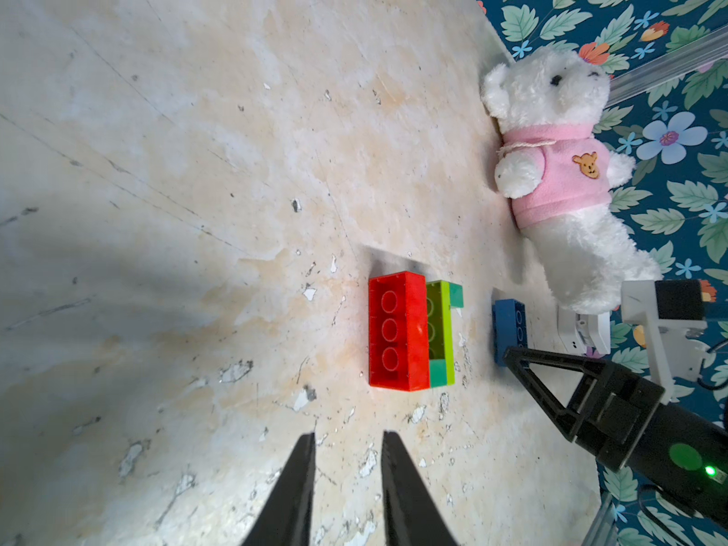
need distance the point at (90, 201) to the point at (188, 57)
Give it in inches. around 3.1 in
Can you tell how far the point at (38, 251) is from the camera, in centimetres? around 9.5 cm
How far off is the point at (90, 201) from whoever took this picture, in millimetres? around 107 mm
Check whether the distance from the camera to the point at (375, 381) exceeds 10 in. no
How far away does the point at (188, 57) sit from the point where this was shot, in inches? around 5.5 in
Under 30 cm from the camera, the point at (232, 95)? yes
